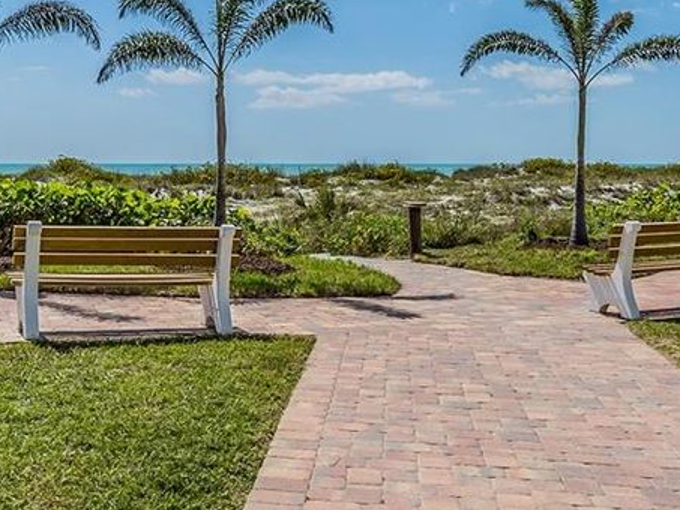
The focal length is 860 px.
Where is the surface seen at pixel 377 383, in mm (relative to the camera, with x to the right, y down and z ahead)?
(228, 842, 5940)

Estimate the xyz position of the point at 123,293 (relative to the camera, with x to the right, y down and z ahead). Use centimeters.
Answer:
(-245, 44, 958)

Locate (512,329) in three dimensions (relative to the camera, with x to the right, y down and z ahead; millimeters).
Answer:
(1519, 645, 8150)

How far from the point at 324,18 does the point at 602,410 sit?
9483 mm

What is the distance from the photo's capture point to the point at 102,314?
7.99 meters

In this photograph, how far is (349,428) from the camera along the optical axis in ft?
16.2

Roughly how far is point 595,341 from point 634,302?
3.92 feet

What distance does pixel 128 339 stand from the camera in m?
6.67

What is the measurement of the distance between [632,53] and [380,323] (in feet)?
36.4

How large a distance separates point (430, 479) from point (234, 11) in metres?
10.7

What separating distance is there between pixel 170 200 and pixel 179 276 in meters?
8.44

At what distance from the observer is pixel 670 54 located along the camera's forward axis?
1688 cm

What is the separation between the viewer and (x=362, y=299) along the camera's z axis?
387 inches

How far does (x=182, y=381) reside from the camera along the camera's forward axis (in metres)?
5.39

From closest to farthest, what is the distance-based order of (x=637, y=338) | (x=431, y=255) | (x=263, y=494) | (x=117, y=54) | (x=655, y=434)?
1. (x=263, y=494)
2. (x=655, y=434)
3. (x=637, y=338)
4. (x=117, y=54)
5. (x=431, y=255)

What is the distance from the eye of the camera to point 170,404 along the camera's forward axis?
4.90m

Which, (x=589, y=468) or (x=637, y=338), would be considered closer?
(x=589, y=468)

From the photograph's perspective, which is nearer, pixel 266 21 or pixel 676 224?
pixel 676 224

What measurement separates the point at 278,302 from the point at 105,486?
5.68 meters

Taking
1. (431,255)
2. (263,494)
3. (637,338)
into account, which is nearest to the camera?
(263,494)

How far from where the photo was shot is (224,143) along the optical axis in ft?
44.9

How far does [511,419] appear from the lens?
5263mm

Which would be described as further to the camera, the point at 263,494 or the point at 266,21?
the point at 266,21
